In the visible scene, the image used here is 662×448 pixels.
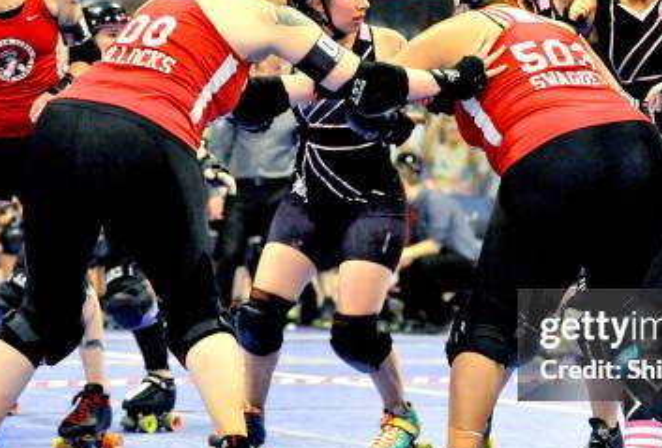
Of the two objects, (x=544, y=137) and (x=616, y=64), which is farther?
(x=616, y=64)

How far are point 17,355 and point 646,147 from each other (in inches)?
61.9

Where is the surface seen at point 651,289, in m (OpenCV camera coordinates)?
(0.76, 0.16, 7.62)

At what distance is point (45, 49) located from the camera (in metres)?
10.6

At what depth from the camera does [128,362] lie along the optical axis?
16989 mm

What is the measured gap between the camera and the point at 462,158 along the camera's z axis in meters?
28.4

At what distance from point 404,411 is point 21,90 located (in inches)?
65.0

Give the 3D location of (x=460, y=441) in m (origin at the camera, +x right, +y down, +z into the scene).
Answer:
(0.30, 0.51, 7.51)

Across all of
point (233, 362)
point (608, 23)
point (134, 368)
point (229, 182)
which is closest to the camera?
point (233, 362)

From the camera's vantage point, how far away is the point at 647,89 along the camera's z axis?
29.5 ft

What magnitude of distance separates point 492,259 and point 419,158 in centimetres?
1435

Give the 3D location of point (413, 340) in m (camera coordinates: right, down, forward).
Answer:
(0.56, 0.79, 21.87)

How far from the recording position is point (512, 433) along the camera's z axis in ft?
39.5

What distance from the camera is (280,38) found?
7344mm

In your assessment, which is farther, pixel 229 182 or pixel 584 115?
pixel 229 182

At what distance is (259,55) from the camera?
7.42m

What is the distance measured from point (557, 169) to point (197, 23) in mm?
905

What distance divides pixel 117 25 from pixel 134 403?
1348 millimetres

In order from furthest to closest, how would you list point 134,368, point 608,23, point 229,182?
point 134,368
point 229,182
point 608,23

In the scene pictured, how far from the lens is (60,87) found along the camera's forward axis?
35.3ft

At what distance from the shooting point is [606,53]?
29.7 feet

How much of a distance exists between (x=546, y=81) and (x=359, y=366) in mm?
2471

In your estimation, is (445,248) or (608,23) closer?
(608,23)
